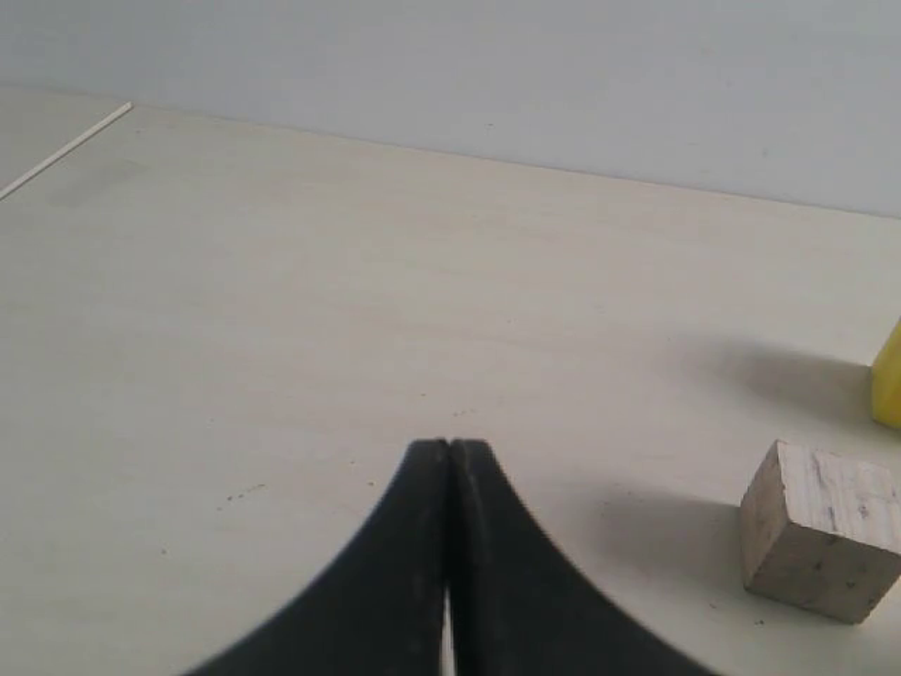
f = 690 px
Relative to the gripper, how far over to the left or right is the large block seen at (821,513)?
(1) 152 mm right
(2) 152 mm left
Answer: 1
For pointing straight at the large block seen at (821,513), is the needed shift up or down in the camera frame?
(1) up
(2) down
Answer: 2
Along the gripper's axis, how far is the large block seen at (821,513) ahead of the jaws?
(1) 57 mm
(2) 218 mm
(3) 140 mm
(4) 89 mm
Answer: 3
How much more forward travel do the fingers need to be level with the yellow cube seen at (887,366)?
(1) 613 mm
(2) 286 mm
Answer: 2
Does the yellow cube seen at (887,366) lie left or right of the jaws?
(1) left
(2) right
Answer: 2
